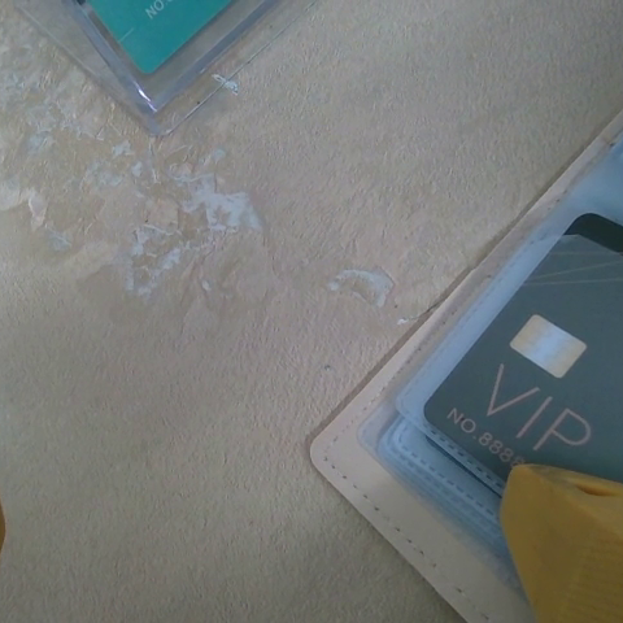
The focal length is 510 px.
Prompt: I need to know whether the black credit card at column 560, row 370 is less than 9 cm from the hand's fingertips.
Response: Yes.

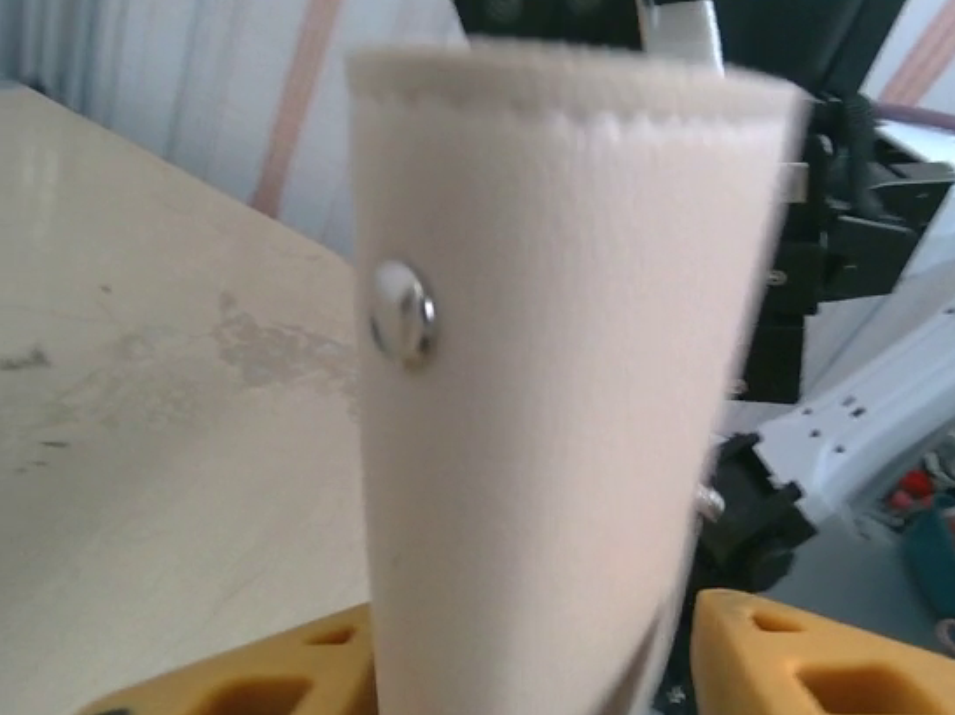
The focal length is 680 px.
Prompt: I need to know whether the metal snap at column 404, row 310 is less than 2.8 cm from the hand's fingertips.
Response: No.

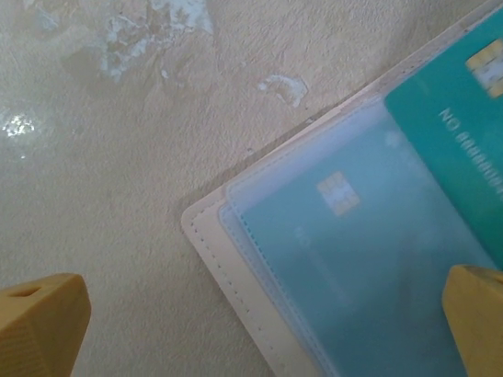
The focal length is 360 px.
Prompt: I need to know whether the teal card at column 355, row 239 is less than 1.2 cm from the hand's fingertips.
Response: No.

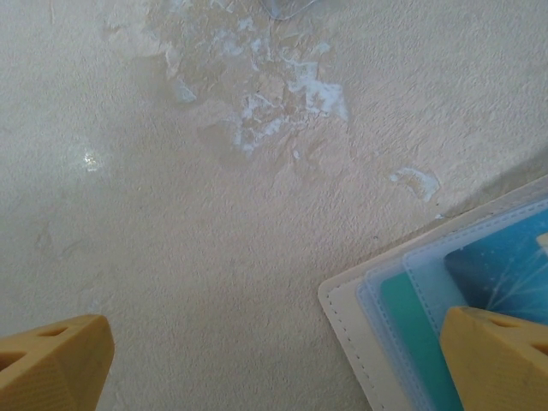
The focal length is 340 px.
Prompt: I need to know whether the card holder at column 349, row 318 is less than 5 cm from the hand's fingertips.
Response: Yes.

